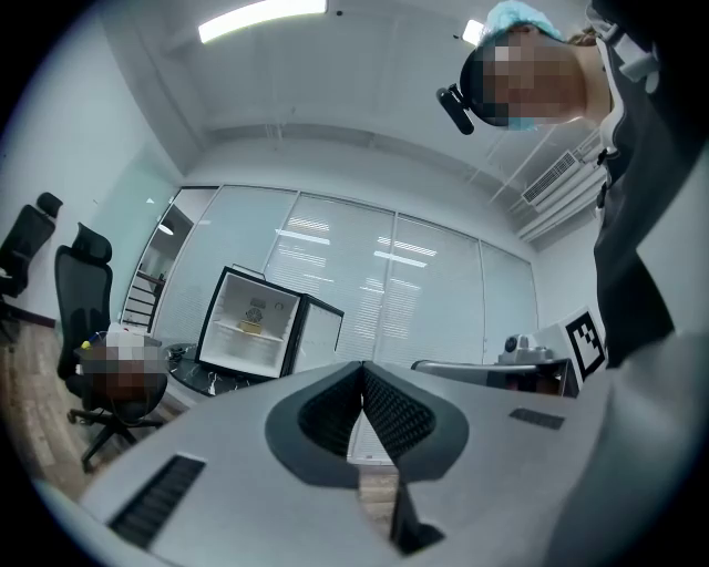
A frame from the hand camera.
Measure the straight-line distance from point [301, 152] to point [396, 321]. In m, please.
About 2.40 m.
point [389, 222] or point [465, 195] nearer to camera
Point [389, 222].
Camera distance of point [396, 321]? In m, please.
About 1.38 m.
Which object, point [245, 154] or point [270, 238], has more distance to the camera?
Point [245, 154].
